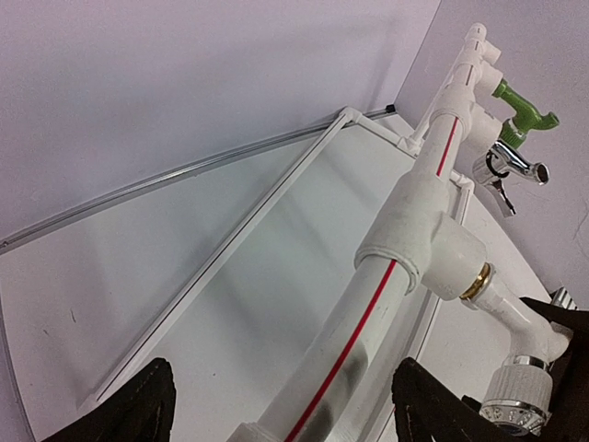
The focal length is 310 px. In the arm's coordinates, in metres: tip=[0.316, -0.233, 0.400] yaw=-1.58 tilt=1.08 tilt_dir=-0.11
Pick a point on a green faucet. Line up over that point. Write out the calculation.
Green faucet: at (526, 119)
Where the gripper would land: (279, 379)
Error right in the image ≈ 0.312 m
Error up in the image ≈ 0.266 m
Image right, in the arm's axes = (cos(yaw), sin(yaw)) = (cos(-1.58), sin(-1.58)) = (-0.009, -1.000)
Image up, in the arm's axes = (-sin(yaw), cos(yaw)) = (1.000, -0.009)
Move = error right × image right + error up × image up = 0.312 × (-0.009, -1.000) + 0.266 × (1.000, -0.009) = (0.263, -0.314) m
Target = tip + move = (0.316, -0.233) + (0.263, -0.314) = (0.579, -0.547) m
Distance to move = √(0.263² + (-0.314)²) = 0.410 m
Lined up already (within 0.02 m)? 0.410 ≥ 0.02, so no
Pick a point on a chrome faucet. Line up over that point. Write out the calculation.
Chrome faucet: at (502, 160)
Where the gripper would land: (279, 379)
Error right in the image ≈ 0.200 m
Error up in the image ≈ 0.166 m
Image right, in the arm's axes = (cos(yaw), sin(yaw)) = (cos(-1.58), sin(-1.58)) = (-0.009, -1.000)
Image up, in the arm's axes = (-sin(yaw), cos(yaw)) = (1.000, -0.009)
Move = error right × image right + error up × image up = 0.200 × (-0.009, -1.000) + 0.166 × (1.000, -0.009) = (0.164, -0.201) m
Target = tip + move = (0.316, -0.233) + (0.164, -0.201) = (0.480, -0.434) m
Distance to move = √(0.164² + (-0.201)²) = 0.259 m
Lined up already (within 0.02 m)? 0.259 ≥ 0.02, so no
